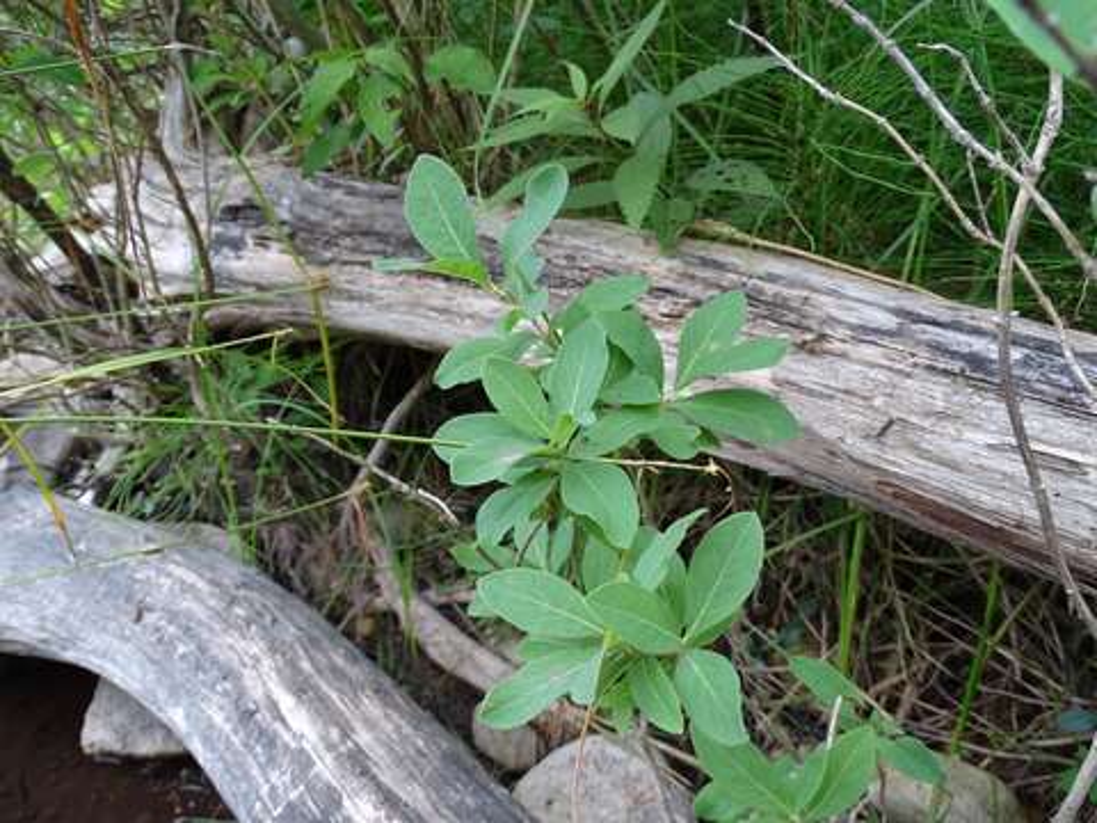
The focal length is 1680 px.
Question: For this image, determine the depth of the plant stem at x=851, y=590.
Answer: about 1.34 m

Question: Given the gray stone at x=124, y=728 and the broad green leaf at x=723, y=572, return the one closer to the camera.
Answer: the broad green leaf

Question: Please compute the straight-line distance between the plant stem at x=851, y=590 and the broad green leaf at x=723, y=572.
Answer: about 0.39 m

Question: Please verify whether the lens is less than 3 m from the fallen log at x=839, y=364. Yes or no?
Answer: yes

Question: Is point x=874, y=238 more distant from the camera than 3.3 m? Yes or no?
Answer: no

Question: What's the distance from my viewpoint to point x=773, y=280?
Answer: about 1.31 m

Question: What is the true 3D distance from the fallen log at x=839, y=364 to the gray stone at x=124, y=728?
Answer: about 0.76 m

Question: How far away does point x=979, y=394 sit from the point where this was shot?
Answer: about 1.18 m

